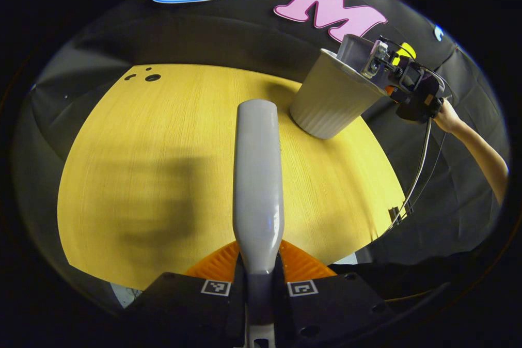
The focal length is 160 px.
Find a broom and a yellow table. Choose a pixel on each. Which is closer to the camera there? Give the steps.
Broom: pixel (257, 172), depth ≈ 11.1 cm
Yellow table: pixel (163, 157), depth ≈ 28.2 cm
Depths: 11.1 < 28.2
Closer to the camera: broom
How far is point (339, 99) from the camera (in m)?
0.340
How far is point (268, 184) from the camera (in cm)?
10.9
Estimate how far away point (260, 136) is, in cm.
12.2
